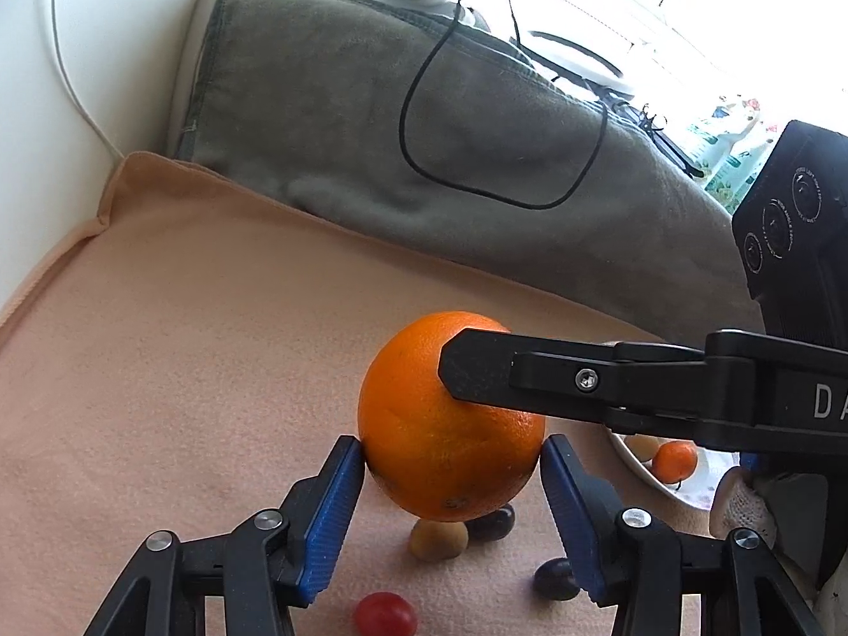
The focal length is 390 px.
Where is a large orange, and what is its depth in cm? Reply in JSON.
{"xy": [448, 459], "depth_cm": 10.0}
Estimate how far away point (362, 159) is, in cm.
28.3
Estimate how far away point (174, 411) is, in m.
0.153
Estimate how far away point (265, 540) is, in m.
0.068
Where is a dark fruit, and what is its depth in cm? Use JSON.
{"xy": [554, 583], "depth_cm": 16.0}
